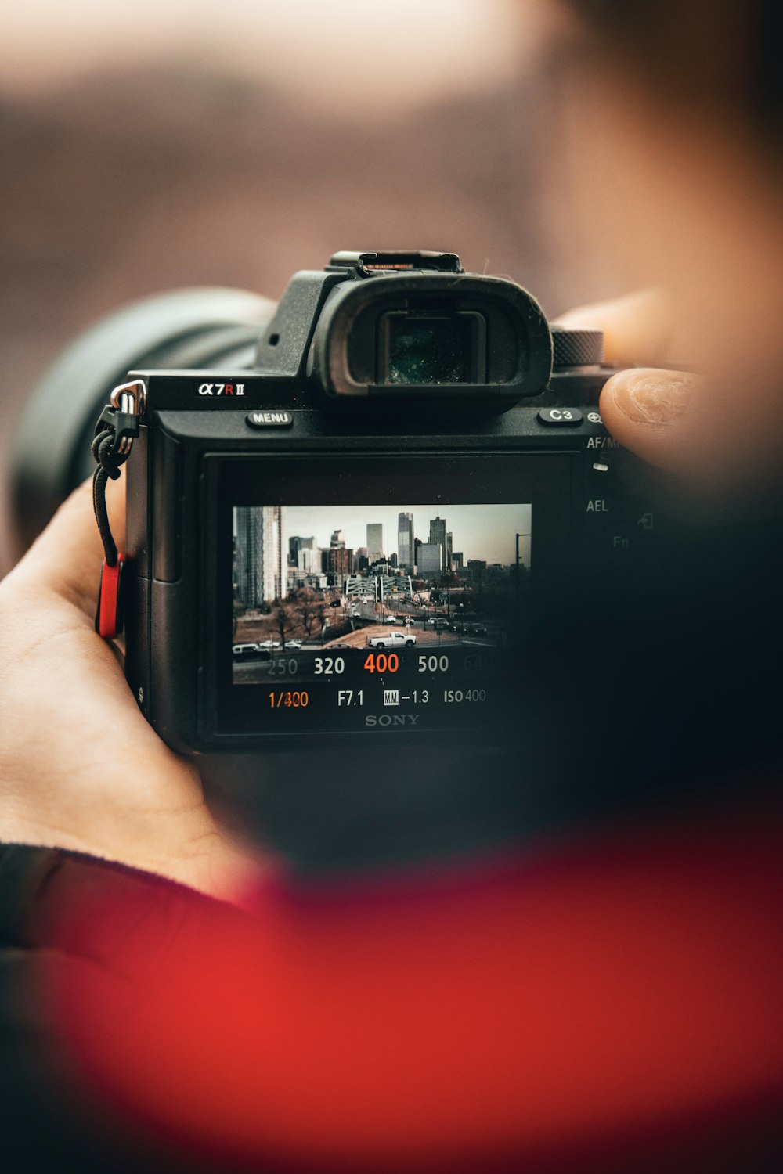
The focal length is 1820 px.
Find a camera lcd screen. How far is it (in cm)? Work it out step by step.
Pixel: (382, 592)
Endpoints: (209, 641), (564, 535)
Apparent size = sqrt((564 - 209)^2 + (641 - 535)^2) = 370 px
Physical size: about 7.1 cm
Depth = focal length * physical size / apparent size = 1820 * 7.1 / 370 = 34.9 cm
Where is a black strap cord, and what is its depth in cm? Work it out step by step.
Pixel: (112, 462)
Endpoints: (107, 565), (126, 384)
Apparent size = sqrt((126 - 107)^2 + (565 - 384)^2) = 182 px
Physical size: about 3.5 cm
Depth = focal length * physical size / apparent size = 1820 * 3.5 / 182 = 35.0 cm
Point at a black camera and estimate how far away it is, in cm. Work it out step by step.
Pixel: (363, 511)
Endpoints: (138, 699), (597, 333)
Apparent size = sqrt((597 - 138)^2 + (699 - 333)^2) = 587 px
Physical size: about 11.2 cm
Depth = focal length * physical size / apparent size = 1820 * 11.2 / 587 = 34.7 cm
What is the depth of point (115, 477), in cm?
35.9
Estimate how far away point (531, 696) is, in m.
0.357
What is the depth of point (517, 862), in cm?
36.4
